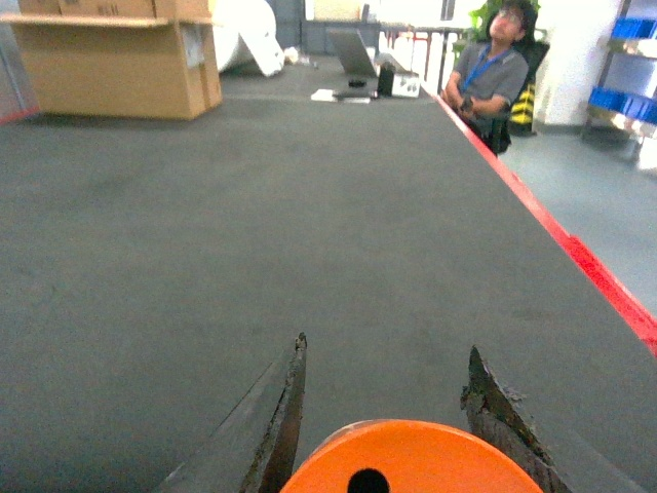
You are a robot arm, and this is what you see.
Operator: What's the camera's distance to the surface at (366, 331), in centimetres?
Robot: 43.2 cm.
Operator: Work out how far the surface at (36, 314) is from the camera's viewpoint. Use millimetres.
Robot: 441 mm.
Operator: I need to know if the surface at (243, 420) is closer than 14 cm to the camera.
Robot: Yep.
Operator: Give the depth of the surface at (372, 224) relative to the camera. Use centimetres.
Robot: 64.7 cm.
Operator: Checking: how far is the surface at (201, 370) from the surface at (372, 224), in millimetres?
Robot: 357 mm.
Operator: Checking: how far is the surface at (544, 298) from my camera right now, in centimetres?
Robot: 49.0 cm.
